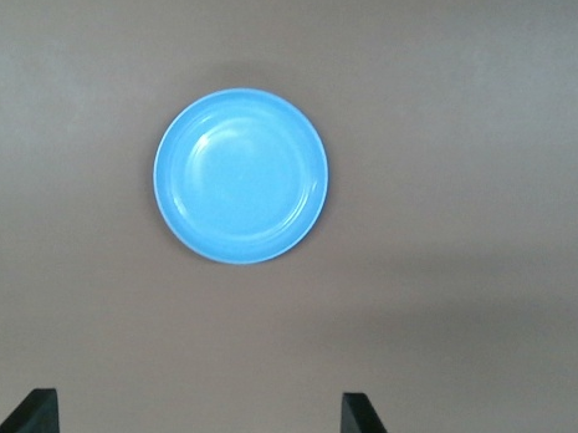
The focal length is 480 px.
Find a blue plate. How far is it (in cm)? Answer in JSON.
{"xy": [241, 171], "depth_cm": 57.0}
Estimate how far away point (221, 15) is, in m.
0.554
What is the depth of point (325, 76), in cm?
56.0
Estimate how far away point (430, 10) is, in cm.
54.7
